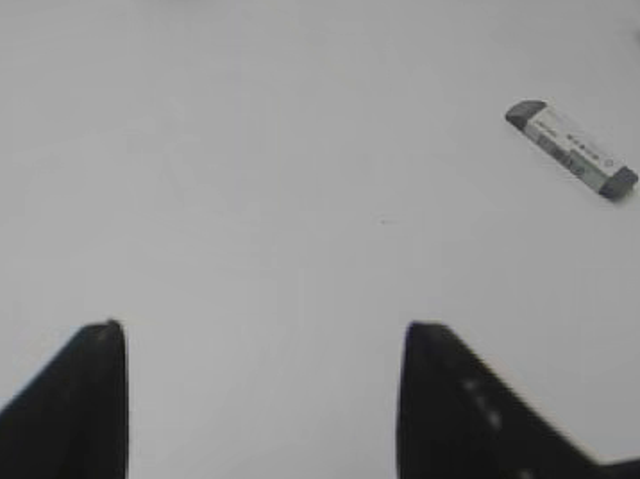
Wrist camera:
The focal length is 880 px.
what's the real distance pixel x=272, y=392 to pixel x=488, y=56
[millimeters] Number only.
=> 212
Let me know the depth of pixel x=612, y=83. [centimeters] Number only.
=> 45.2
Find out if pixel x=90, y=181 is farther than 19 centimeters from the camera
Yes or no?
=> Yes.
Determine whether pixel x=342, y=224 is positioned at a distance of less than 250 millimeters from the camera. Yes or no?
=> No.
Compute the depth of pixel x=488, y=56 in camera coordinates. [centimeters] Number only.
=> 45.5
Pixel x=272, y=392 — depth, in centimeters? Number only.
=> 35.7
